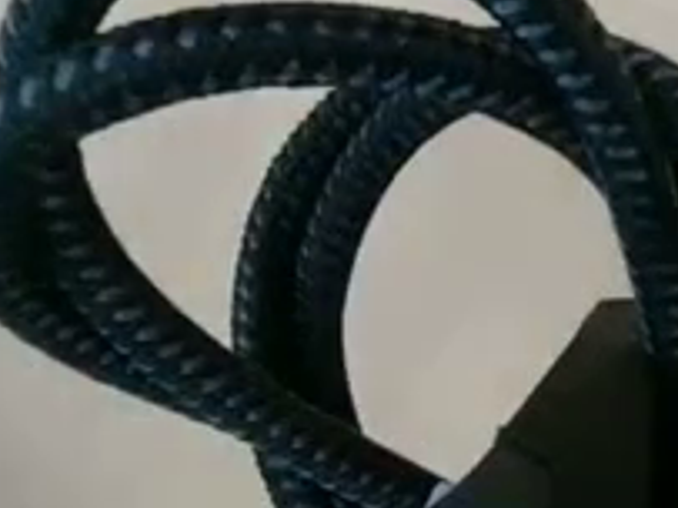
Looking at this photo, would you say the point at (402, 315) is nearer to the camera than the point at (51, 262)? no
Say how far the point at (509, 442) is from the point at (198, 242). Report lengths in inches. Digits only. 7
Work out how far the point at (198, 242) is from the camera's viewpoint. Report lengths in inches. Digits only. 10
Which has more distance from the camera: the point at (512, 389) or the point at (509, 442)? point at (512, 389)
